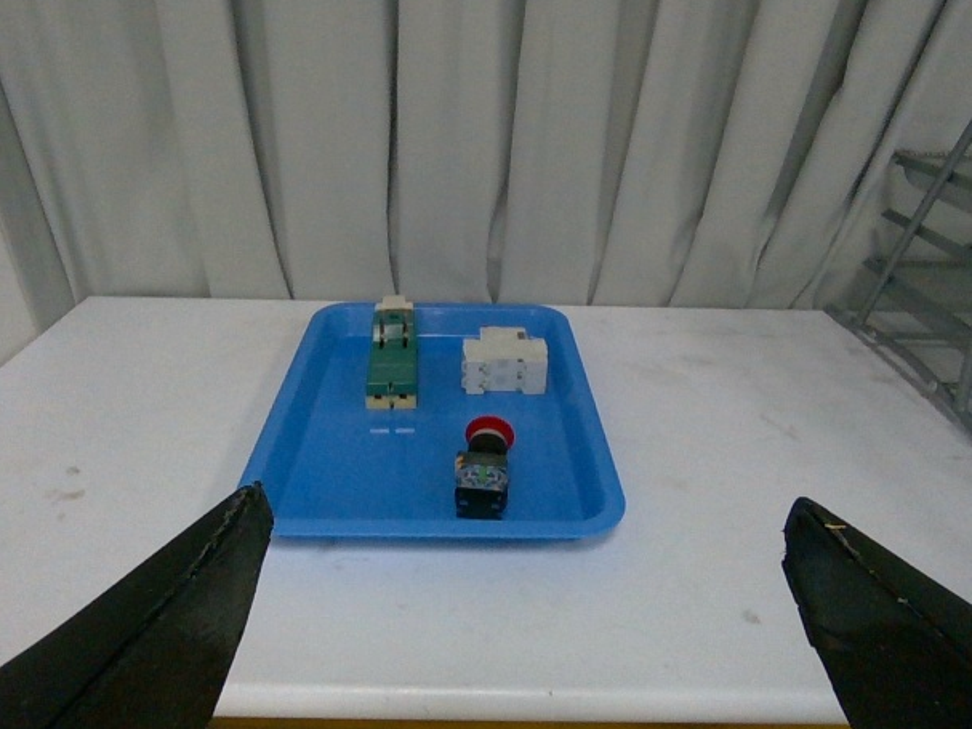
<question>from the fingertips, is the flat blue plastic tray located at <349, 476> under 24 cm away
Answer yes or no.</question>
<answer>No</answer>
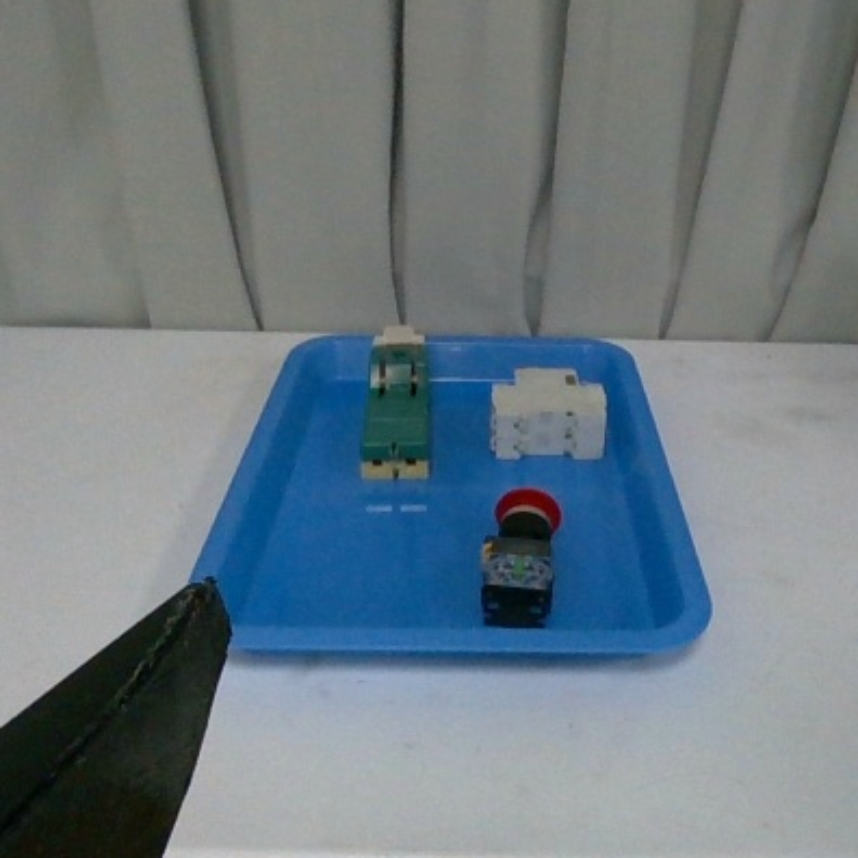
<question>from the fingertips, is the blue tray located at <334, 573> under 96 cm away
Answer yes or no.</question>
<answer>Yes</answer>
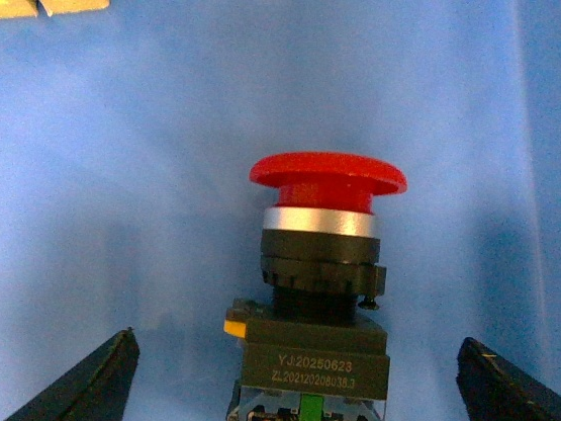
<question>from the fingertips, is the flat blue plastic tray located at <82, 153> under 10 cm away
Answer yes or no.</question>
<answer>Yes</answer>
